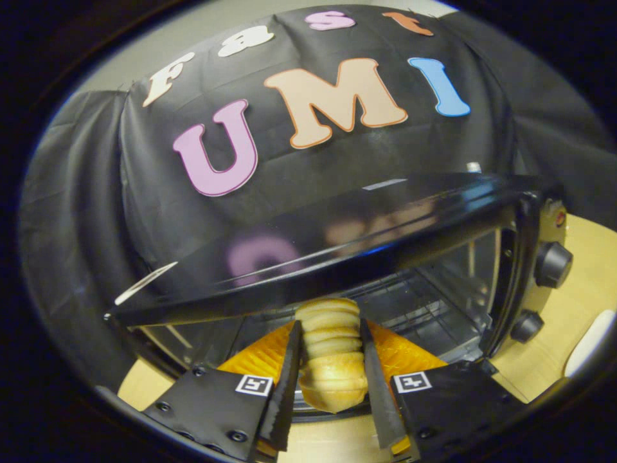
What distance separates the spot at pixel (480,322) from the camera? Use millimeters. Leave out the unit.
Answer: 115
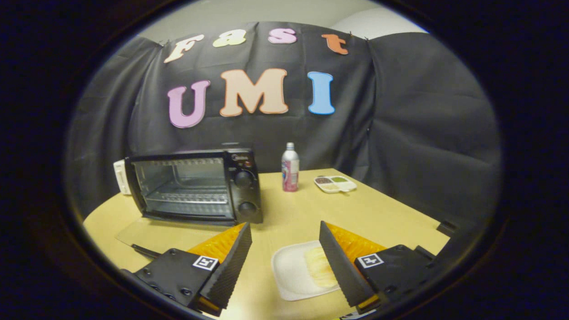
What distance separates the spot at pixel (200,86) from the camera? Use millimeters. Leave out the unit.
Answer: 620
